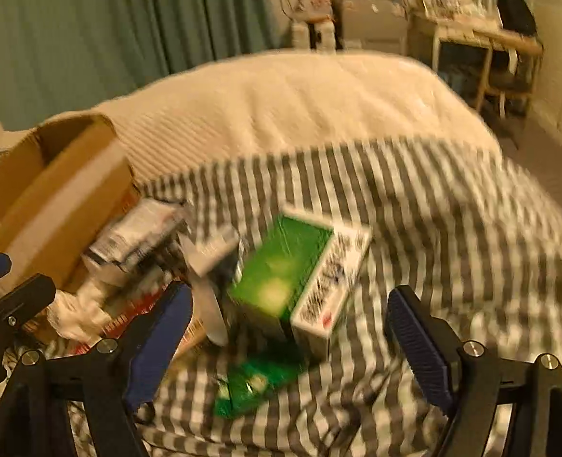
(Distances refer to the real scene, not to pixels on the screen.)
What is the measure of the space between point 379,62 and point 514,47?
4.280ft

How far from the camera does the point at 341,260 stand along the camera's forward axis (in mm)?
213

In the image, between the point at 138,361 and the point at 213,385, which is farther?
the point at 213,385

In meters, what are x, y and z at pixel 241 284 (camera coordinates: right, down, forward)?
(-0.029, 0.041, 0.213)

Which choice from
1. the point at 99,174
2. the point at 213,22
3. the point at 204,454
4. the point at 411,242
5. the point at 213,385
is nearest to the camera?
the point at 204,454

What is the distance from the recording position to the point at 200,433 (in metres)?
0.203

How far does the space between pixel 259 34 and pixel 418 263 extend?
2257mm

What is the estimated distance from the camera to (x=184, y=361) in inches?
10.19

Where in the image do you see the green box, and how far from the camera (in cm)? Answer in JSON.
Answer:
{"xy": [287, 274], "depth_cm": 21.3}

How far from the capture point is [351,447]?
15.8 cm

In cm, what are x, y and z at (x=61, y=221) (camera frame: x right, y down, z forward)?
(-25.4, -0.2, 27.6)

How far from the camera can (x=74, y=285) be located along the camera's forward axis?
30.0 cm

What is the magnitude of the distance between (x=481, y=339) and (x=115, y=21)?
2309 mm

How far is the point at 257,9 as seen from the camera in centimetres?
177.4

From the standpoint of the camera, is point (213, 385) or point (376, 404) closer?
point (376, 404)

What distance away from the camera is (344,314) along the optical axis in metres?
0.219

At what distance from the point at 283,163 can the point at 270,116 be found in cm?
11.7

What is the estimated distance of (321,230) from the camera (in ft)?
0.761
